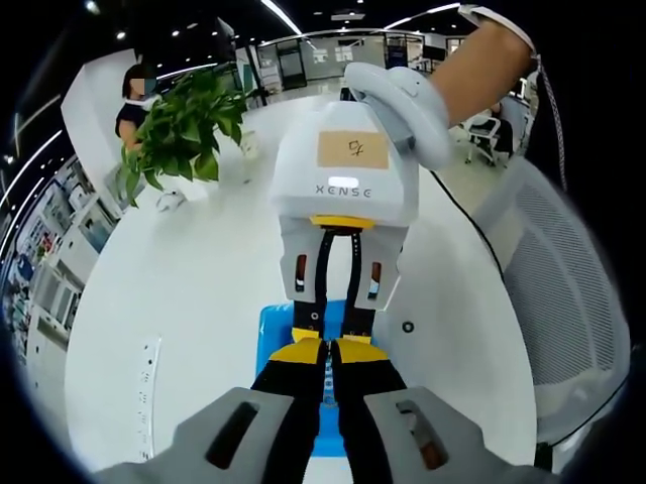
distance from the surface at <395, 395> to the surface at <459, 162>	2336 mm.
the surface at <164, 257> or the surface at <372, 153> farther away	The surface at <164, 257>.
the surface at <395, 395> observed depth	52 mm.
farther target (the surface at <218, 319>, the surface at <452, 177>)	The surface at <452, 177>.
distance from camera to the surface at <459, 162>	1763 mm.
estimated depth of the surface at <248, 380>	216 mm.
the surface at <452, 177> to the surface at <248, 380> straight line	2005 mm.
